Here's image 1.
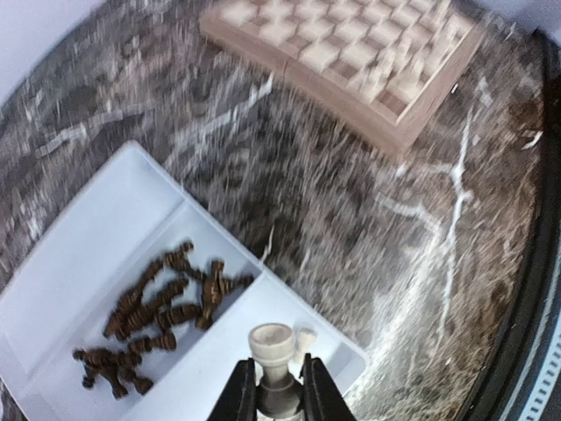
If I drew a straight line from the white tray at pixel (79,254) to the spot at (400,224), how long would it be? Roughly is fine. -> 30 centimeters.
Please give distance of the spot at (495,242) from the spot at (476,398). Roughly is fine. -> 16 centimeters.
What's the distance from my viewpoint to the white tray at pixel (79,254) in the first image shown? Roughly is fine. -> 24 centimeters.
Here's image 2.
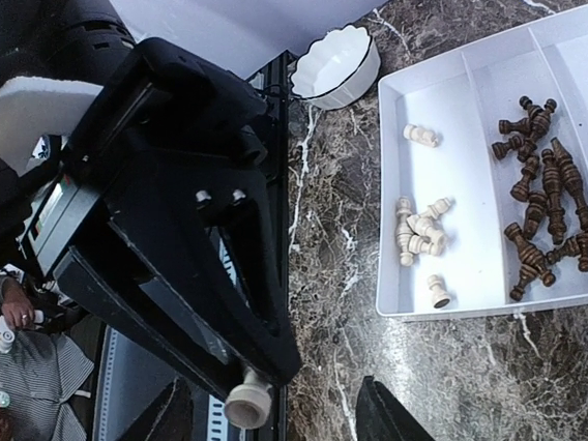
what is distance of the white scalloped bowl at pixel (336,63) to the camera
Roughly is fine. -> 50 centimeters.
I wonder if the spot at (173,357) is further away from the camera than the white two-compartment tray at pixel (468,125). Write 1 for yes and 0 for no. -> 0
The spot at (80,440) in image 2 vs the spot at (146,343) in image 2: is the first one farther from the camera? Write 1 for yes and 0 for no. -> 1
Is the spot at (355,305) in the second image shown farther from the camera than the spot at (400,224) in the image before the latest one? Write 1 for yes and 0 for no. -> 1
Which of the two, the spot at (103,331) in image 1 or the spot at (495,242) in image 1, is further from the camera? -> The spot at (495,242) in image 1.
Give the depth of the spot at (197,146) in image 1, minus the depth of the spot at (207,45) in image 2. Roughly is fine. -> -35 centimeters.
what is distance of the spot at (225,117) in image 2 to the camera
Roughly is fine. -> 11 centimeters.
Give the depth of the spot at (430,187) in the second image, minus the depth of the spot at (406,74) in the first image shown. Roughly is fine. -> 5 centimeters.
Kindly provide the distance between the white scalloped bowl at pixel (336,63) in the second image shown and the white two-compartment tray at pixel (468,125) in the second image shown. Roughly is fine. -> 25 centimeters.
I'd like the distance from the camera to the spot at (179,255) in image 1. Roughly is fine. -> 24 centimeters.
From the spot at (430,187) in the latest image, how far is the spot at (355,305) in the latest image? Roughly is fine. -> 13 centimeters.
